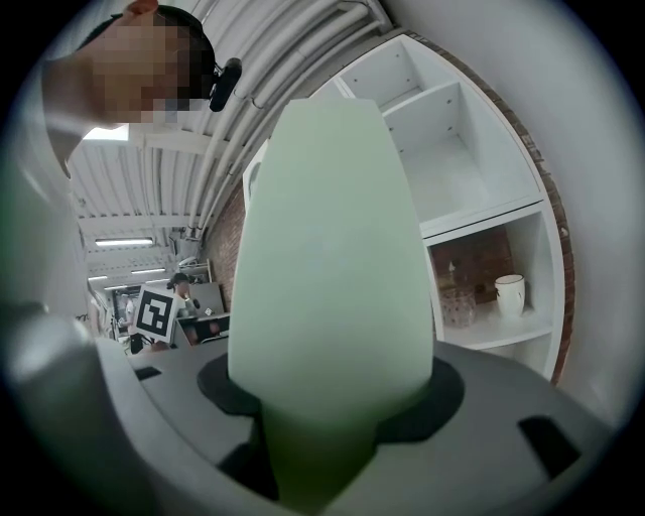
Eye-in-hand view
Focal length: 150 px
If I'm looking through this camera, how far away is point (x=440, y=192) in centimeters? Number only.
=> 43.1
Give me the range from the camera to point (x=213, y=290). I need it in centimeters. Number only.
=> 211.6
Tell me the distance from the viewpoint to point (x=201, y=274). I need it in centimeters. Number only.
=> 264.5
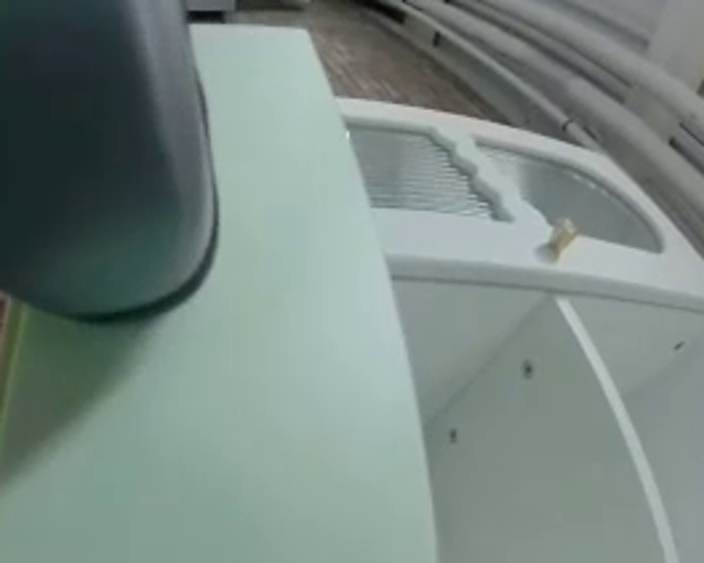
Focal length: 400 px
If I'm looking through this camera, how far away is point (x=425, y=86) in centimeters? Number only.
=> 181.2
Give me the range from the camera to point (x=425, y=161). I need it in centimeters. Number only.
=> 43.4
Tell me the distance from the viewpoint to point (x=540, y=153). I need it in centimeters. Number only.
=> 55.7
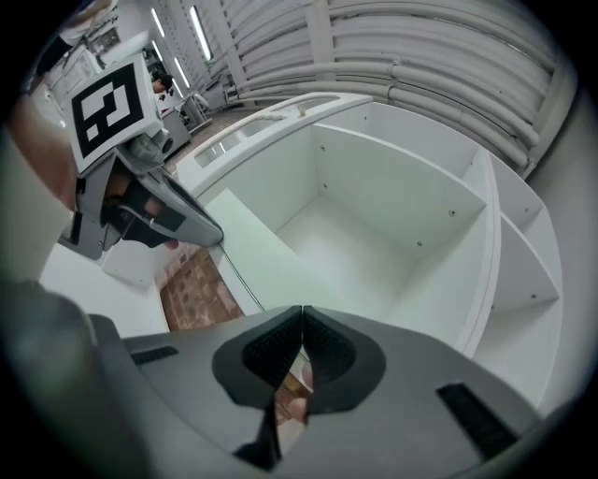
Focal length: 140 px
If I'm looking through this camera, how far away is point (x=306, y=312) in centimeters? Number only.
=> 9.7
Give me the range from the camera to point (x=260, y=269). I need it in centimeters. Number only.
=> 13.9
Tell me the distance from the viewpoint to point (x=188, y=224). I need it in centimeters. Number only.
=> 10.9
